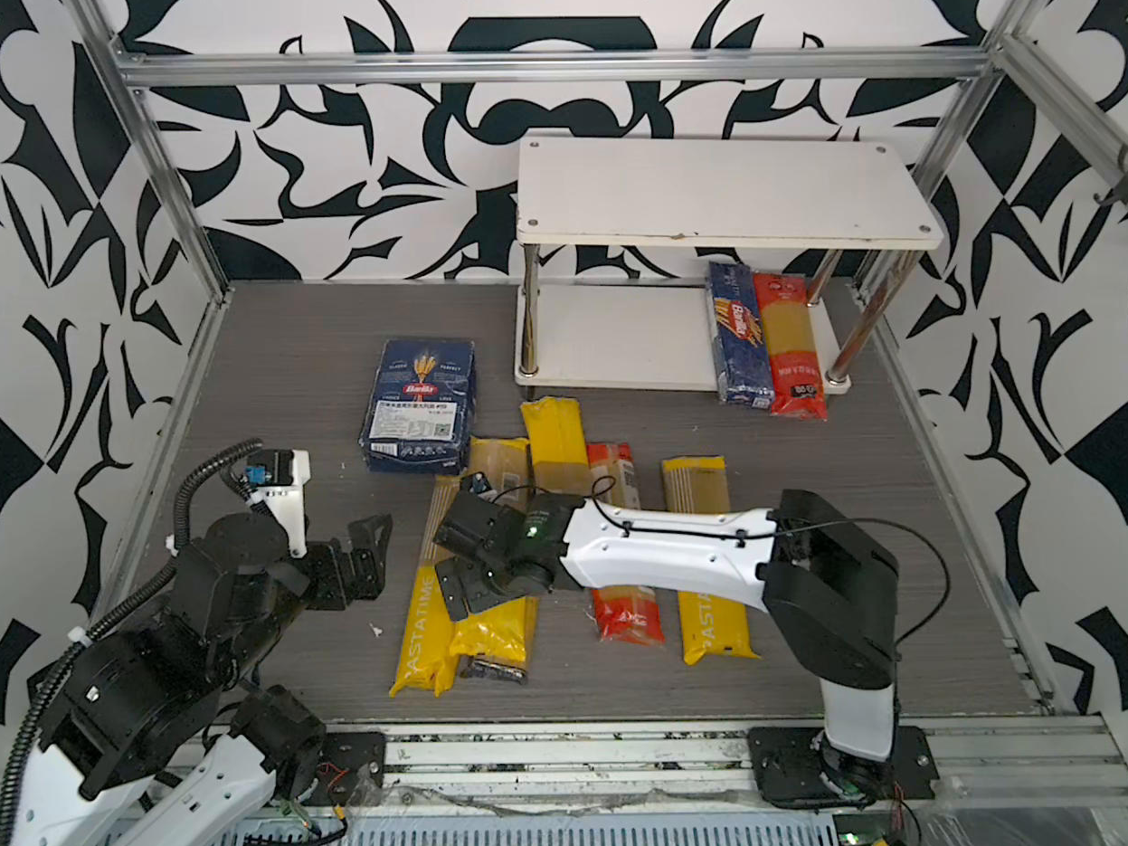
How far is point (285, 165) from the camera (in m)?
1.092
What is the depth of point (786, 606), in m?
0.455
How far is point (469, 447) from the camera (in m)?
0.977
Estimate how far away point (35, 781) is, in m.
0.426
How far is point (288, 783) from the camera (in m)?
0.655
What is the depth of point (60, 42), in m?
0.881
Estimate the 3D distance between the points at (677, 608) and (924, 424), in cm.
55.5
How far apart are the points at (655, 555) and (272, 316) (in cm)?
90.3
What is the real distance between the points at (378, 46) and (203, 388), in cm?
60.7
